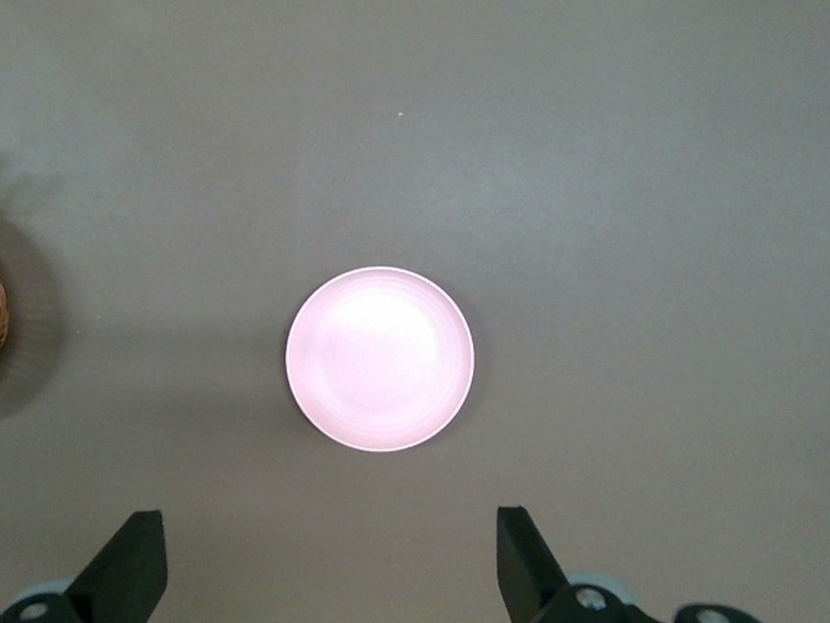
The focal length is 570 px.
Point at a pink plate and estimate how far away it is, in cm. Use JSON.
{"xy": [380, 341], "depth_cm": 60.2}
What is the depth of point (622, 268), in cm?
58.9
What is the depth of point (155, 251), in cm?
61.0
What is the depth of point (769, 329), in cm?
58.9
